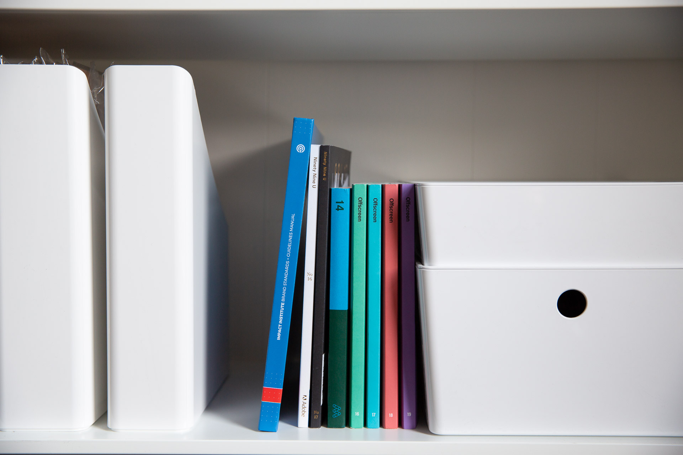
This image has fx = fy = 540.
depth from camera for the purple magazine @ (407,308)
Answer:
about 20.1 inches
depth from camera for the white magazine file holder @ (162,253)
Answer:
about 18.2 inches
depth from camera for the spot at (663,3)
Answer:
about 18.2 inches
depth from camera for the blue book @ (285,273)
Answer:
about 19.5 inches
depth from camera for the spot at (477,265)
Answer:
about 18.9 inches
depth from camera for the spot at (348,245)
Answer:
about 20.0 inches
